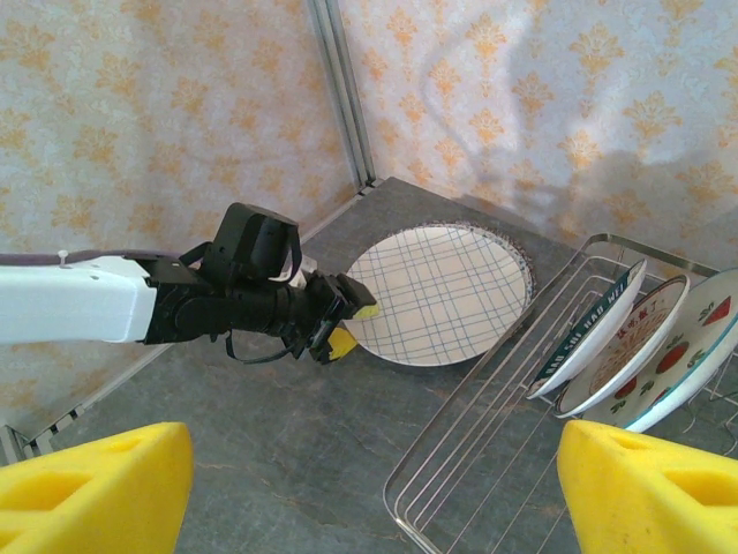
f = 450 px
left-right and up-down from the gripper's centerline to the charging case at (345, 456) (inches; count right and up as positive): no charging case in view
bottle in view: no
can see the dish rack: yes
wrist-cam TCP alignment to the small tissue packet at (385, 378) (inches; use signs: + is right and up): can't see any small tissue packet
